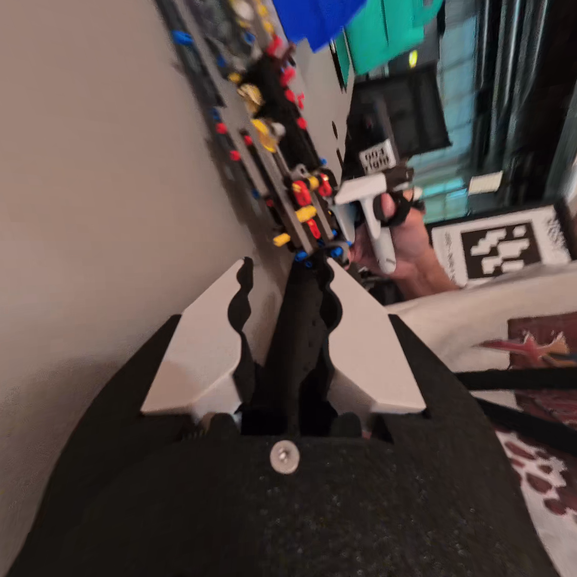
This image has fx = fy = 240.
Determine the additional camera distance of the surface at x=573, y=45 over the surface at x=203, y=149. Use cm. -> 295.7cm
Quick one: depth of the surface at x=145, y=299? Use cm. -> 10.9cm
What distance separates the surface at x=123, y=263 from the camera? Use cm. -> 10.3cm
